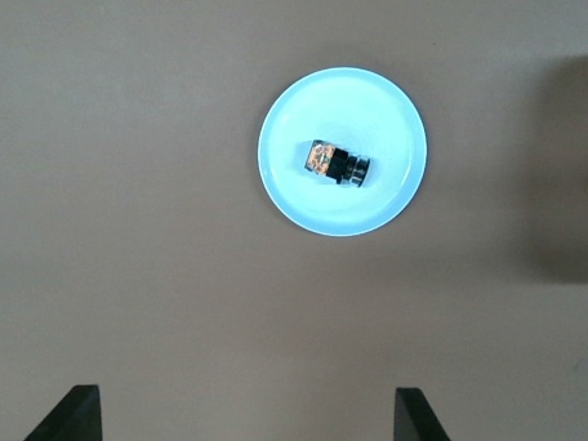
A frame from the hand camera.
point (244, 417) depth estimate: 64.2 cm
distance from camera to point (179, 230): 59.7 cm
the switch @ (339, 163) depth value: 54.5 cm
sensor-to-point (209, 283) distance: 60.9 cm
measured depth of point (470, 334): 61.2 cm
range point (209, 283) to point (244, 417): 18.5 cm
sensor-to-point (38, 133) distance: 57.9 cm
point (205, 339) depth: 62.3 cm
